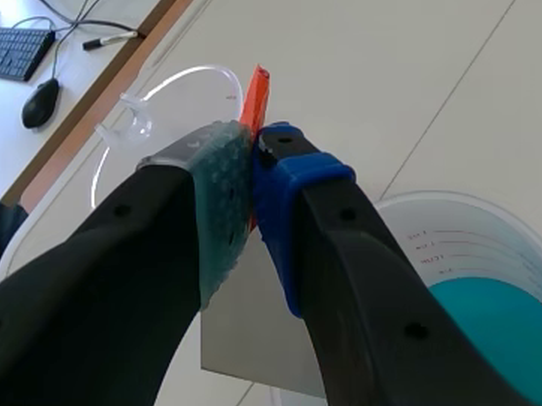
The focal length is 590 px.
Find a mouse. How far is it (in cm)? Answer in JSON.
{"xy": [39, 108], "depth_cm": 100.2}
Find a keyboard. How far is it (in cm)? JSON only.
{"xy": [6, 53], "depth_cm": 122.4}
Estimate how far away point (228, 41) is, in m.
0.451
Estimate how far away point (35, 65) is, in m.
1.134
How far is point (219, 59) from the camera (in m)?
0.445
